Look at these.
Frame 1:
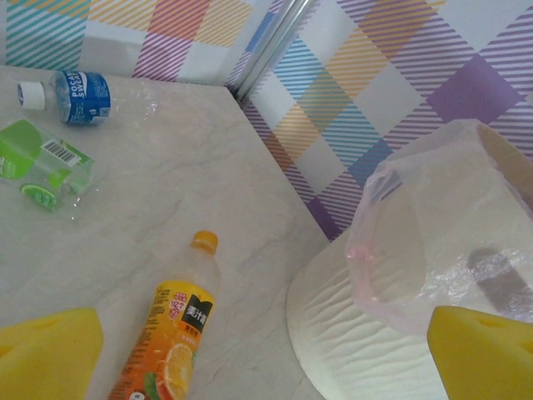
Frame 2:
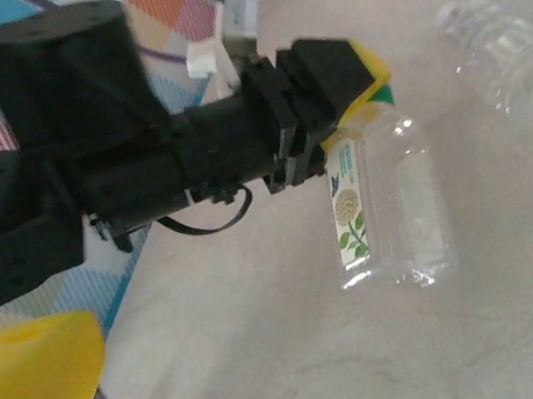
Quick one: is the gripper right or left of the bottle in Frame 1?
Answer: Right.
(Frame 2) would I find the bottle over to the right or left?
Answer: Right.
